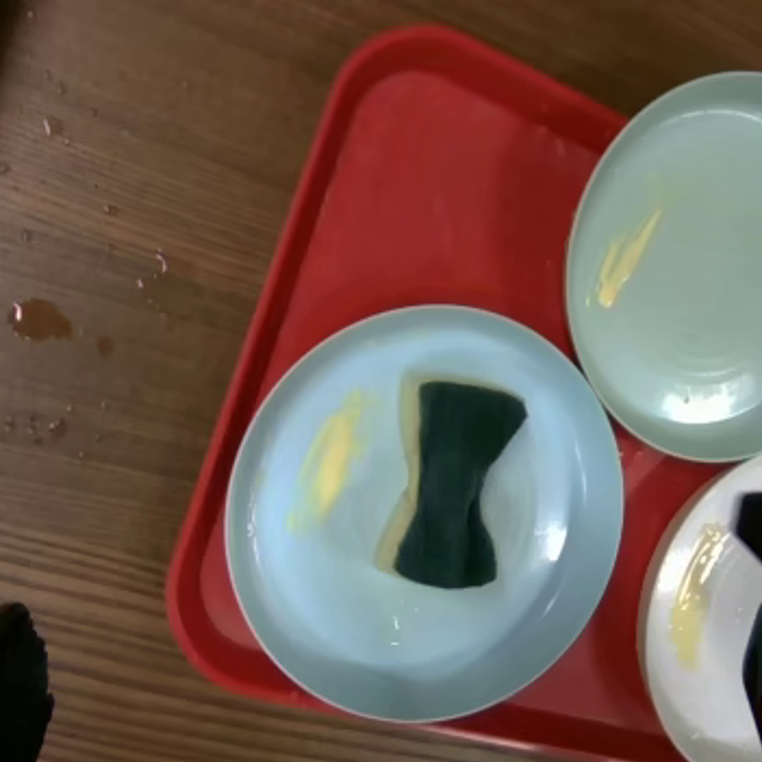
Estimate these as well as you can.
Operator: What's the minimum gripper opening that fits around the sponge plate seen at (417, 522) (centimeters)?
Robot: approximately 18.4 centimeters
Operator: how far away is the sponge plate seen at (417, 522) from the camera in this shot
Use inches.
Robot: approximately 12.8 inches
